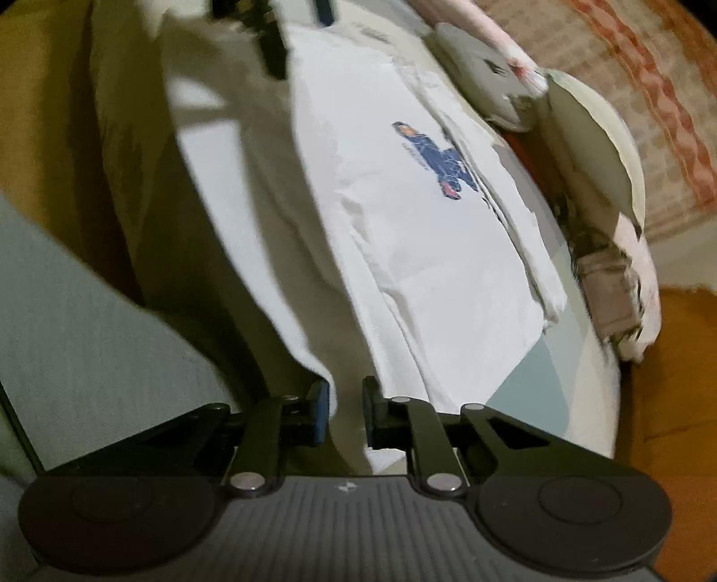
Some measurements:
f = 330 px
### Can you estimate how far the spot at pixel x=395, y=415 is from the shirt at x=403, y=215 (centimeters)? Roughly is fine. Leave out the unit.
18

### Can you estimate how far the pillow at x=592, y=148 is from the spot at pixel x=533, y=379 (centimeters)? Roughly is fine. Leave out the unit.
63

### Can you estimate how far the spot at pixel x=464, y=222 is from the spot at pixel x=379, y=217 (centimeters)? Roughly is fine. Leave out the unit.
12

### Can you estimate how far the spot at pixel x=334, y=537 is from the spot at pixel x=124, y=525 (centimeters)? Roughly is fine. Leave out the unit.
3

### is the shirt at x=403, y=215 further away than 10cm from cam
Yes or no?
Yes

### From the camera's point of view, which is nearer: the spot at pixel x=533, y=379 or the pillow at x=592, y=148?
spot at pixel x=533, y=379

